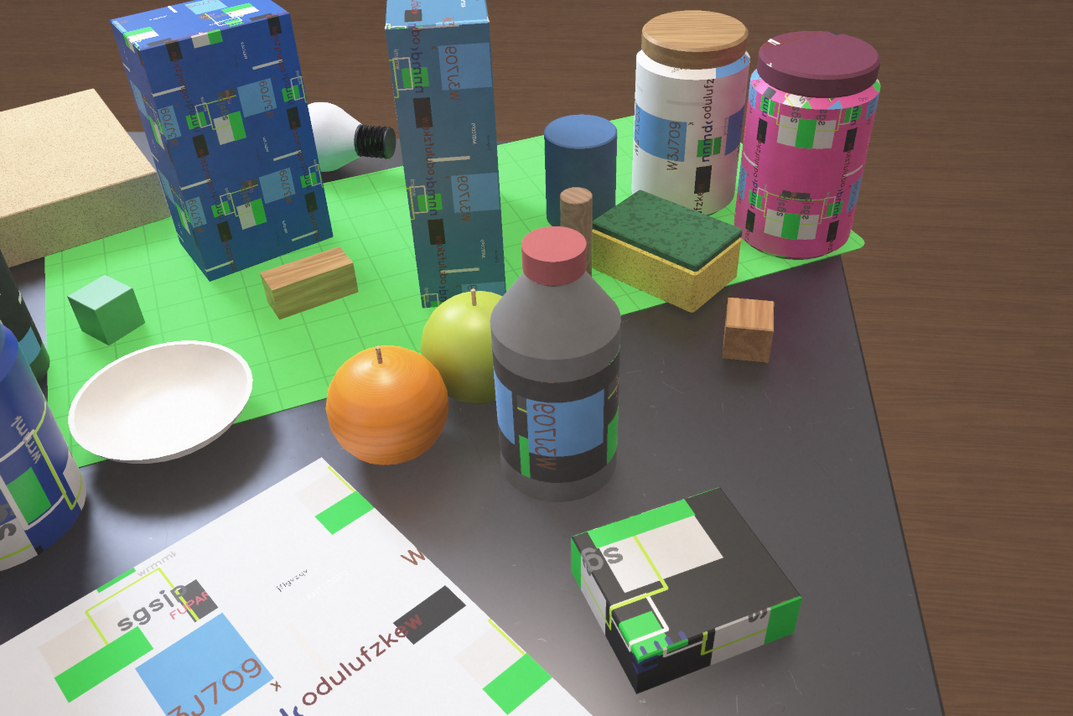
Q1. Quick one: depth of the cube near x=106, y=309?
(A) 24.0 inches (B) 15.5 inches
A1. (A) 24.0 inches

Q2. Estimate how far from the lens the box near x=682, y=588 is.
(A) 31.8 inches (B) 16.9 inches
A2. (B) 16.9 inches

Q3. Looking at this photo, is the point at x=946, y=75 farther from the camera than the jar near x=690, y=108?
(A) Yes (B) No
A3. (A) Yes

Q4. camera to the point at x=1015, y=453 longer than camera to the point at x=279, y=310?
(A) No (B) Yes
A4. (B) Yes

Q5. Please report the distance between the lens and the point at x=129, y=167.
(A) 5.9 inches (B) 28.5 inches (C) 13.0 inches
A5. (B) 28.5 inches

Q6. How far away does the point at x=1025, y=470 sit from the point where this was shot?
(A) 57.5 inches (B) 41.0 inches
A6. (A) 57.5 inches

